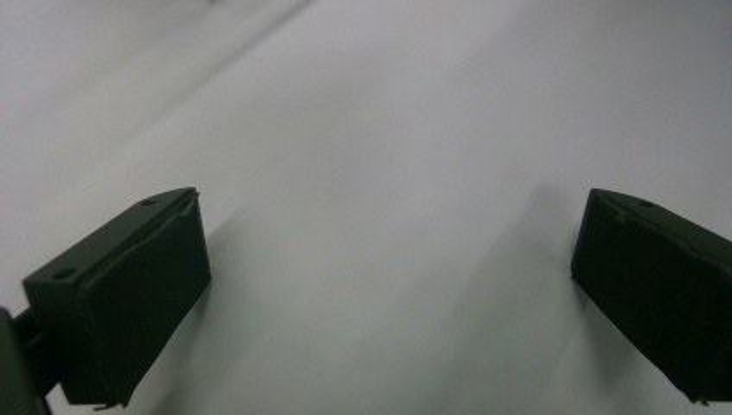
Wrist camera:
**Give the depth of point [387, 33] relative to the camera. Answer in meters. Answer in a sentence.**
Point [387, 33] has a depth from the camera of 0.128 meters.

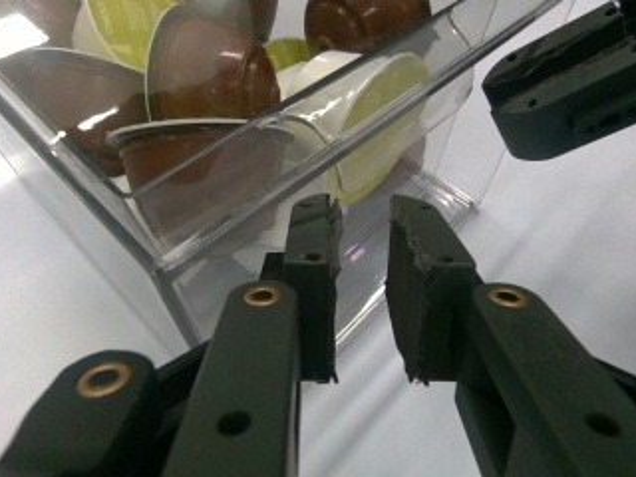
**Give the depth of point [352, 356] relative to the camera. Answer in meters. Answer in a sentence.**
Point [352, 356] has a depth from the camera of 0.172 meters.

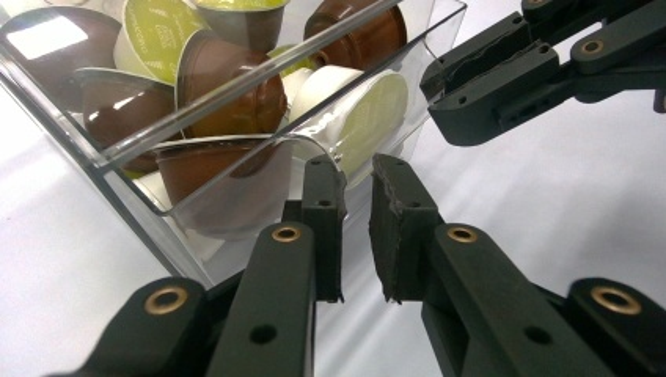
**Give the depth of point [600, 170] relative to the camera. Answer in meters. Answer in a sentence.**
Point [600, 170] has a depth from the camera of 0.229 meters.

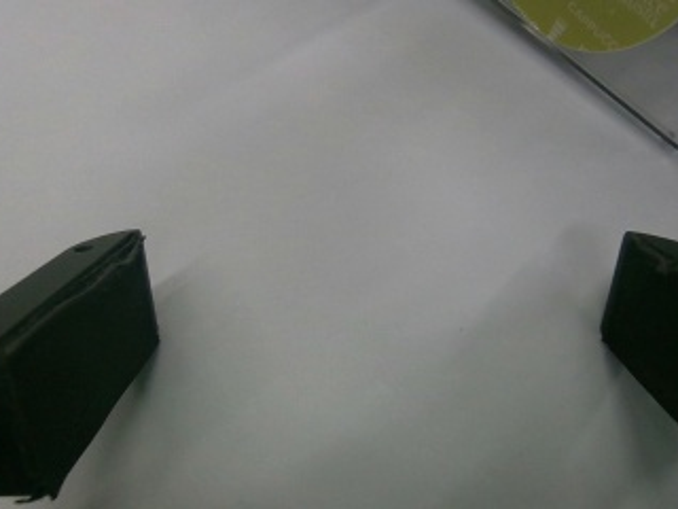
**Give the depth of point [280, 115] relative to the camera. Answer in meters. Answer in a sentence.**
Point [280, 115] has a depth from the camera of 0.117 meters.

